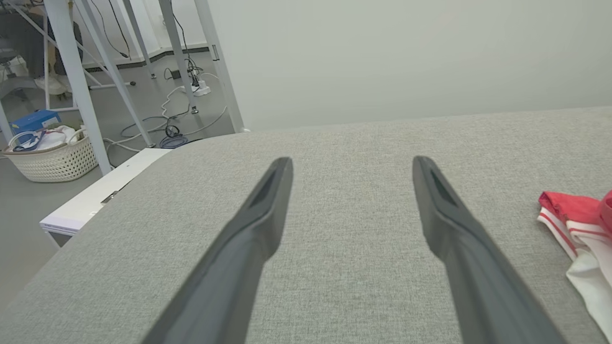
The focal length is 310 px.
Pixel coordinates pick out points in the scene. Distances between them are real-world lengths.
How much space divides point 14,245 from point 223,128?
2.779 ft

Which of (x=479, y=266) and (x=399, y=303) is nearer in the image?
(x=479, y=266)

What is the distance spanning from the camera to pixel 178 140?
1.473 metres

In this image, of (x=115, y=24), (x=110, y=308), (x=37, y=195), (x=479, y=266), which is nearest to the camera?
(x=479, y=266)

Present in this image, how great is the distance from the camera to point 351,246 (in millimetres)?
268

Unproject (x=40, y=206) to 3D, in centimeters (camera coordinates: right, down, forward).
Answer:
(-99.1, 12.8, 122.4)

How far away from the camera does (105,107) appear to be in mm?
2145

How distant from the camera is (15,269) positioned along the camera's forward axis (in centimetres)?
95.2

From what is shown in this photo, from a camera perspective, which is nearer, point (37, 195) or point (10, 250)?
point (10, 250)

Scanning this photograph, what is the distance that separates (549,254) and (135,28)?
9.200 ft

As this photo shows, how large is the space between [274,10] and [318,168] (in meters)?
0.429

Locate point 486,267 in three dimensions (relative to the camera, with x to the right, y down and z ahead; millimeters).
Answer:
(39, 21, 64)

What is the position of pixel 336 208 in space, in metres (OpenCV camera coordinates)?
(0.031, 0.037, 0.307)

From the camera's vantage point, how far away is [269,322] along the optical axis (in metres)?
0.233

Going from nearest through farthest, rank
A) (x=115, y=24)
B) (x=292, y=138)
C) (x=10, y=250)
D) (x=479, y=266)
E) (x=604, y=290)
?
(x=479, y=266)
(x=604, y=290)
(x=292, y=138)
(x=10, y=250)
(x=115, y=24)

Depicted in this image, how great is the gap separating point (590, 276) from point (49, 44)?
114.43 inches

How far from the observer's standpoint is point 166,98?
6.729 ft

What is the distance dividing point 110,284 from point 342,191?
0.232 metres

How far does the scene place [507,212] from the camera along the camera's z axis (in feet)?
0.847

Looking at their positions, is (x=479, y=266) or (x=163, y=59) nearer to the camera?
(x=479, y=266)

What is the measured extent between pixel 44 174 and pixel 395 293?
1.559 meters

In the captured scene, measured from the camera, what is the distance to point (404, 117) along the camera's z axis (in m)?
0.707

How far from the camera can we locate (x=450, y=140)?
0.377m
